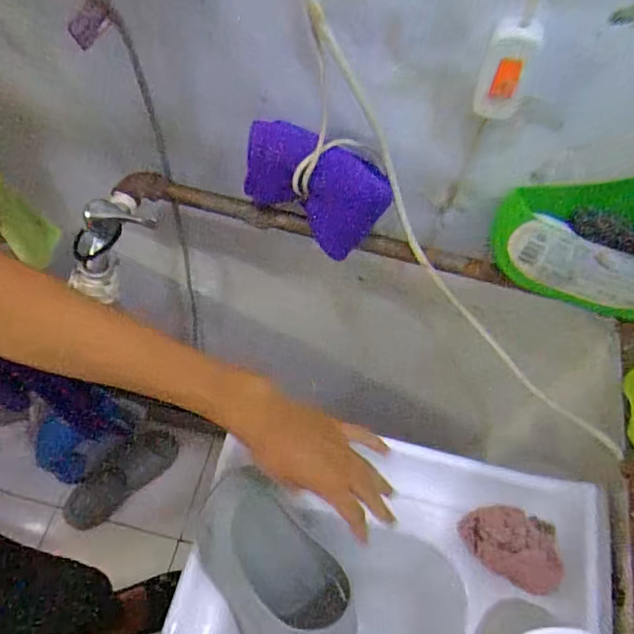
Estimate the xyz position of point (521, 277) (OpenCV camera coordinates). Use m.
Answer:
(0.193, -0.037, 0.491)

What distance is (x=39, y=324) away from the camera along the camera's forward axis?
33.4 cm

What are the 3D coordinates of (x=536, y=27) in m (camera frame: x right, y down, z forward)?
(0.149, -0.197, 0.355)

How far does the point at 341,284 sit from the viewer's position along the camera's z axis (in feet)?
2.369

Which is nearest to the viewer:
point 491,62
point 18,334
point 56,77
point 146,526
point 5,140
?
point 18,334

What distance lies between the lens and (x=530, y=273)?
483 mm

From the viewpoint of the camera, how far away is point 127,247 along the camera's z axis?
29.80 inches

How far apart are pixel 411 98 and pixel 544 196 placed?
0.154 meters

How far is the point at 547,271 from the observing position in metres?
0.473

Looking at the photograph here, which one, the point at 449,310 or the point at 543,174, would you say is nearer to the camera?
the point at 543,174

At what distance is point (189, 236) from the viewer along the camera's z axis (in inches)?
26.69

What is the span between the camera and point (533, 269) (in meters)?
0.477

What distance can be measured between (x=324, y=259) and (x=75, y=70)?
13.43 inches

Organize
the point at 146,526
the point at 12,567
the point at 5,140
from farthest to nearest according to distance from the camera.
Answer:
1. the point at 146,526
2. the point at 12,567
3. the point at 5,140

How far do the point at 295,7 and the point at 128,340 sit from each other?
259 millimetres

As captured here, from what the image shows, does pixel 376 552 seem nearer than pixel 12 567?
Yes

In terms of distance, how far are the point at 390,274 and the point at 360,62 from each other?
0.318 m

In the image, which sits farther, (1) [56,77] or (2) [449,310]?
(2) [449,310]

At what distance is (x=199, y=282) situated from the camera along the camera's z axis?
762 mm

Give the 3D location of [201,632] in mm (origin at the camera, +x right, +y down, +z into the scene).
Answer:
(-111, 304, 504)

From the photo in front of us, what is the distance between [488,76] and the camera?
1.260 ft

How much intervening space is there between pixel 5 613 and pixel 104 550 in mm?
592

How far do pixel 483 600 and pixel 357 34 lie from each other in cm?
55.5
